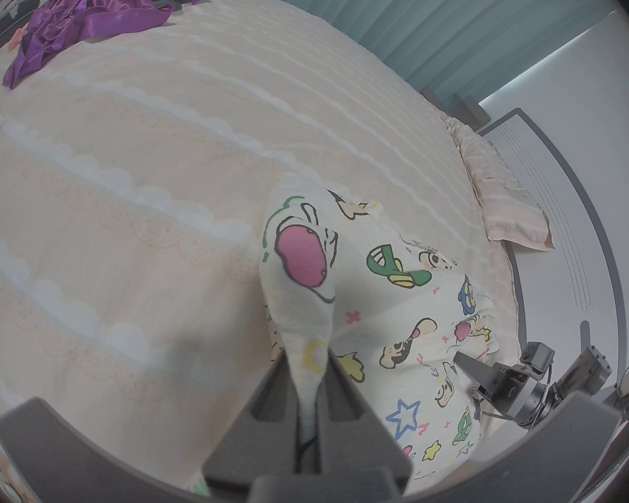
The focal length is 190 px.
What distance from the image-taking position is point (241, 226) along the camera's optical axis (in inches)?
4.51

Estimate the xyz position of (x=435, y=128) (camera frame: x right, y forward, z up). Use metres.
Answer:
(0.450, 0.572, 0.447)

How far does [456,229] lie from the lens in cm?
30.7

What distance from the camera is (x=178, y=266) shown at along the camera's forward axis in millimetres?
90

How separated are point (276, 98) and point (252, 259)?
17.9cm

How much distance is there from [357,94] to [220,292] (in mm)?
383

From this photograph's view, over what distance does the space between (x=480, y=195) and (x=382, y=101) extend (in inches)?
17.71

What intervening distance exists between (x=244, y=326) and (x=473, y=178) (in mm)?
795

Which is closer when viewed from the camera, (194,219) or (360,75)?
(194,219)

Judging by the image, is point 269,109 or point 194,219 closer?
point 194,219

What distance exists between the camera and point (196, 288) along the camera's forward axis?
0.092 metres

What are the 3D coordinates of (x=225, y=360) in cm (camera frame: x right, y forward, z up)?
(-4.5, 8.7, -5.7)

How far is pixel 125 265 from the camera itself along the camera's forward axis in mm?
75

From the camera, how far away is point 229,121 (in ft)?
0.435

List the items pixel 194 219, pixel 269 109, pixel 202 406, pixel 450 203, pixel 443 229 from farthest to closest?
pixel 450 203 > pixel 443 229 > pixel 269 109 > pixel 194 219 > pixel 202 406

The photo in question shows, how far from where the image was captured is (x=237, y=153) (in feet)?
0.420

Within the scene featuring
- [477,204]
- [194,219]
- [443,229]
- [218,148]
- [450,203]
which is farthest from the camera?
[477,204]

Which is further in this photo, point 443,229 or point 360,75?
point 360,75

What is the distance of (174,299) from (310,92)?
27.1cm

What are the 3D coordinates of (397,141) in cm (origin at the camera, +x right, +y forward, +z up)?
(14.2, 29.0, 18.6)

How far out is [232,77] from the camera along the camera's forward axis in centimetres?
15.0

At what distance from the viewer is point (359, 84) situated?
31.9 cm

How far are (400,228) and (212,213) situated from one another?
7.21 inches
